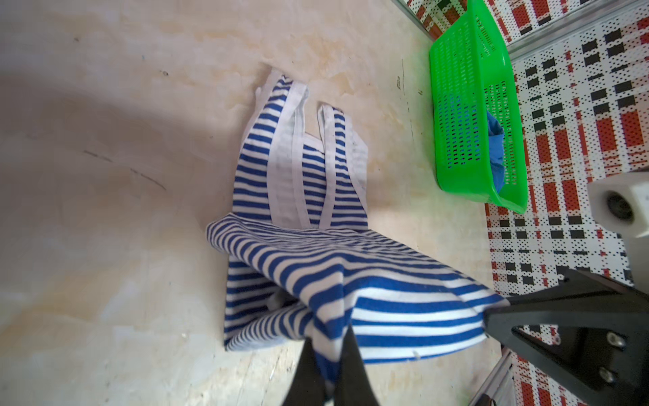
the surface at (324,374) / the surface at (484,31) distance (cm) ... 65
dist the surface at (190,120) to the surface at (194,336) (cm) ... 15
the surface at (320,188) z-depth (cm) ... 25
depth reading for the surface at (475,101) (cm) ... 38
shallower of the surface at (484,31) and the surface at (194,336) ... surface at (194,336)
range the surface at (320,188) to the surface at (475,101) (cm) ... 32
